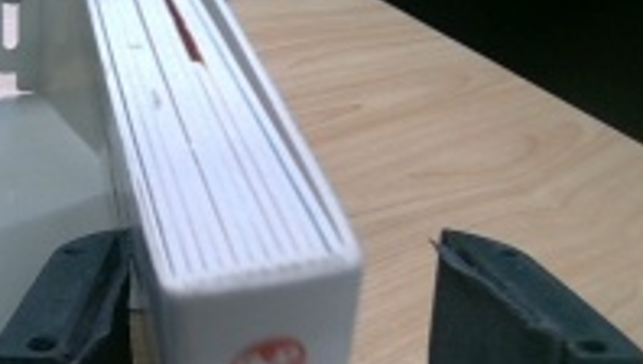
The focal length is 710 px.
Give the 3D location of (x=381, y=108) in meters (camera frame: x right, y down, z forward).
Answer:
(0.029, -0.037, 0.379)

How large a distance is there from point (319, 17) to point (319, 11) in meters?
0.013

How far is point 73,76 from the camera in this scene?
0.276 m

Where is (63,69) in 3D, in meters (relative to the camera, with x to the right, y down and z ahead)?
(-0.106, -0.046, 0.282)

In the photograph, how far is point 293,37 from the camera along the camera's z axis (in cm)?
42.8

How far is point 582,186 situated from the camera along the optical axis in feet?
1.200

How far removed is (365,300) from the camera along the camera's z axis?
0.821 ft

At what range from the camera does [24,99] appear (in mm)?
294

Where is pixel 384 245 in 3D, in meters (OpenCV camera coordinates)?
(0.023, 0.025, 0.280)

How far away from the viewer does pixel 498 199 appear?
1.095 ft

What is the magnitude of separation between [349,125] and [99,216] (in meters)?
0.149

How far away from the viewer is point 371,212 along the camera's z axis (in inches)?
11.67

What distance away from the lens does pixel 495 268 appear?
92 millimetres

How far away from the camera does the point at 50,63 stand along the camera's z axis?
290 millimetres
